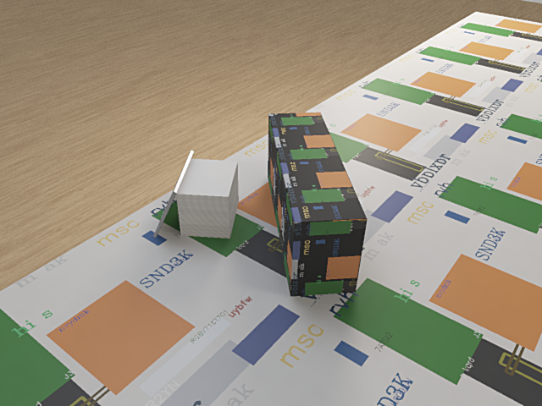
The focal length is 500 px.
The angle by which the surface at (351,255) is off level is 90 degrees.
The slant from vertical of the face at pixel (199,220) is 0 degrees.
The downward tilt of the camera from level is 35 degrees.
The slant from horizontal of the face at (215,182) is 0 degrees.
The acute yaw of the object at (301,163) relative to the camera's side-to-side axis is 84 degrees.
